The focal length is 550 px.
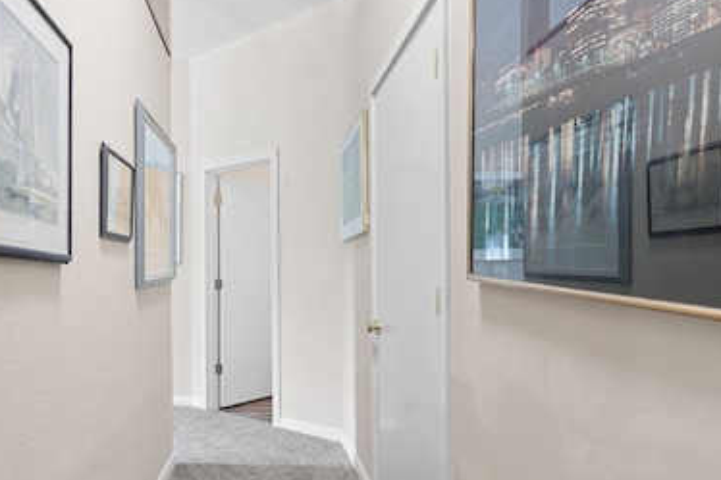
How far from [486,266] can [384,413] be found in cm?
126

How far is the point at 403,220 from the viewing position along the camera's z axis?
7.08 ft

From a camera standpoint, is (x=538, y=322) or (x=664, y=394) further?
(x=538, y=322)

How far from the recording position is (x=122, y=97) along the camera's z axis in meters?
2.00

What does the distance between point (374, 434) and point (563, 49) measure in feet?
6.49

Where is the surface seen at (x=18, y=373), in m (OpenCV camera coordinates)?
(-0.74, 0.29, 1.08)

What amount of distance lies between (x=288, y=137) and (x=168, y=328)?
5.70 ft

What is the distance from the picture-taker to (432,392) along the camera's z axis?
5.93 feet

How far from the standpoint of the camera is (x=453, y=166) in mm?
1661

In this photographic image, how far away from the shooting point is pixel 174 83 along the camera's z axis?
4.54 metres

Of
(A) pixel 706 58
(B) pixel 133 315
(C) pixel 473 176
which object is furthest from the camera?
(B) pixel 133 315

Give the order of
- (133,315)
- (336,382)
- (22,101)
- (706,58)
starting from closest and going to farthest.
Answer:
(706,58) → (22,101) → (133,315) → (336,382)

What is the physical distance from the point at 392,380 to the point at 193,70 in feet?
11.1

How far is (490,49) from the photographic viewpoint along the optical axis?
1390mm

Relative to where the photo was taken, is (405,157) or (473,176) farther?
(405,157)

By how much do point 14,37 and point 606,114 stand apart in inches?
44.1

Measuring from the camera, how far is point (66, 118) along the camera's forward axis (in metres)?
1.37

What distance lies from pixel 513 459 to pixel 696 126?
0.81m

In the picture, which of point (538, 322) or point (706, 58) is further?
point (538, 322)

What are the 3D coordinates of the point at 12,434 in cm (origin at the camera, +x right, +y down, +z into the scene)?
(-74, 41, 104)

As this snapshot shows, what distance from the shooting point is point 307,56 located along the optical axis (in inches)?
155

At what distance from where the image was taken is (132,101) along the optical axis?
214 centimetres

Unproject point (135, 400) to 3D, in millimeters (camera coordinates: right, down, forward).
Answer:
(-932, 665, 2129)
